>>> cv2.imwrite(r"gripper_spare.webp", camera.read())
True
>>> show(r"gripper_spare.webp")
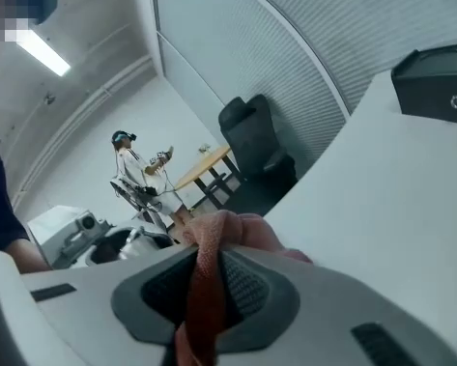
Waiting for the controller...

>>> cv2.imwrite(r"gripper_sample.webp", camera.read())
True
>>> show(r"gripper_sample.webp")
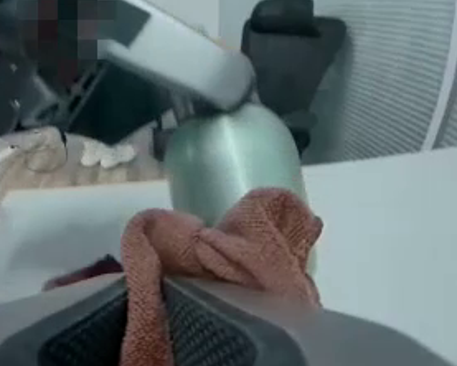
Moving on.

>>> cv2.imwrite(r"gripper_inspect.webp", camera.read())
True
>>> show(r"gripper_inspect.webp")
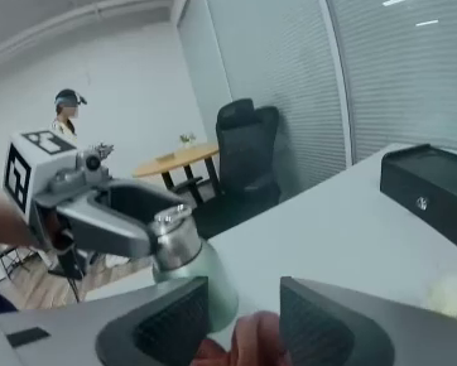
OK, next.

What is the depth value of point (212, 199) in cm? I'd say 137.2 centimetres.
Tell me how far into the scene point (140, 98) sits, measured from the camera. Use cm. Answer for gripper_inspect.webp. Point (140, 98) sits about 245.2 centimetres away.
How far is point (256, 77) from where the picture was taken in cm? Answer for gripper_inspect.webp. It's about 123.7 centimetres away.
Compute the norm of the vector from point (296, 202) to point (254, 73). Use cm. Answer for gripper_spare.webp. The distance is about 102.4 centimetres.
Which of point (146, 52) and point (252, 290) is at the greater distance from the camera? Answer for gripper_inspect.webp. The more distant is point (146, 52).
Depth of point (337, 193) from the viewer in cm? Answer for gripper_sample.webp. That's 27.4 centimetres.
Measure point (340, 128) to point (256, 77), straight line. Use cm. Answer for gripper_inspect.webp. roughly 72.2 centimetres
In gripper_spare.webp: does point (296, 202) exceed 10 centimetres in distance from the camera Yes
